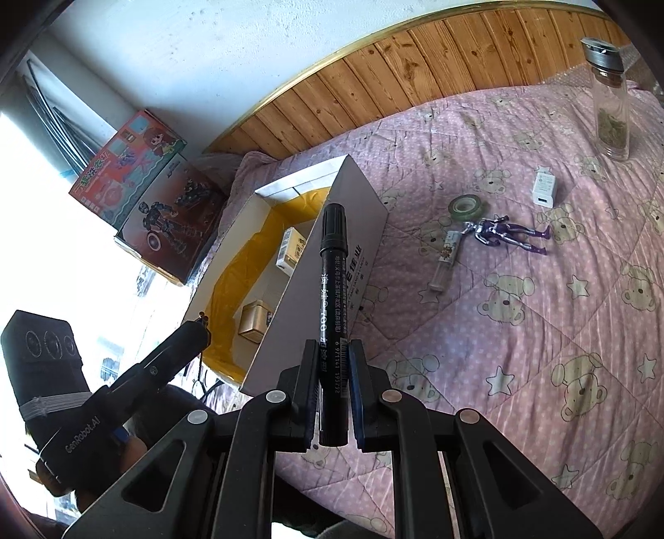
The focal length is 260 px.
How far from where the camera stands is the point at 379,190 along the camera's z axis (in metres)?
0.425

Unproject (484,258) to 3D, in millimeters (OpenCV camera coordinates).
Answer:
(172, -25, 252)

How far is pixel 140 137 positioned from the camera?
0.681 meters

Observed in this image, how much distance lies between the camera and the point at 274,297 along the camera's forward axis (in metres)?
0.440

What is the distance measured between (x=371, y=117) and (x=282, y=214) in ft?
1.313

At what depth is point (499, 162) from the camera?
295 mm

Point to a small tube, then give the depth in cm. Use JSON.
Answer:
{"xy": [446, 259], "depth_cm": 27.3}

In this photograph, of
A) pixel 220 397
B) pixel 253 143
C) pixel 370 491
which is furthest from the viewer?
pixel 253 143

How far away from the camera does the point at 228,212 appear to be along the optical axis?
822mm

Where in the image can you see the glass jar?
(610, 95)

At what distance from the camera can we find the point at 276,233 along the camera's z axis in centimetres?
48.4

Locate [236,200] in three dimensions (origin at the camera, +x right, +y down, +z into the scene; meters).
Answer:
(-0.336, -0.285, 0.830)

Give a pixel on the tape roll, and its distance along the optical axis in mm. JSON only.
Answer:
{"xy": [467, 205], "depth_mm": 290}

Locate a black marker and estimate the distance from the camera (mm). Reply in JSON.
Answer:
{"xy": [332, 299], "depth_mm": 126}

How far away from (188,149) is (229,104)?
34.2 centimetres

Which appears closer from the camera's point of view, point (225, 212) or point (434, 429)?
point (434, 429)

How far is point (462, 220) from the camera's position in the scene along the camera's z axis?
0.944ft

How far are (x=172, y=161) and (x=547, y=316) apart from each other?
1.154m

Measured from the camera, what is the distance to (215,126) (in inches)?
29.82

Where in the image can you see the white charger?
(545, 190)

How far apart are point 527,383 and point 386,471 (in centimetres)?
15.5

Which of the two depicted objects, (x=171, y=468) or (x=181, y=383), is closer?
(x=171, y=468)
